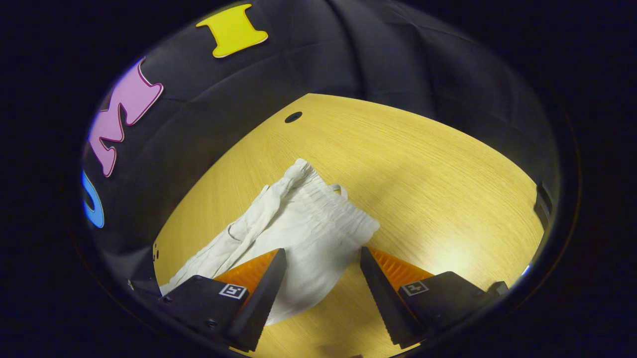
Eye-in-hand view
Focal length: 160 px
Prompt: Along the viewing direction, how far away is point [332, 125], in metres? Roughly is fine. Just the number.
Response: 0.30

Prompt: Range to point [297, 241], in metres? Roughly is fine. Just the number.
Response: 0.16

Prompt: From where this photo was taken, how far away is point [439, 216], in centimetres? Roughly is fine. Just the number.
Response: 13

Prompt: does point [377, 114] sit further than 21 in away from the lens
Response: Nope.

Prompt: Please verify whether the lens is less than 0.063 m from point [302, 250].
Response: Nope.

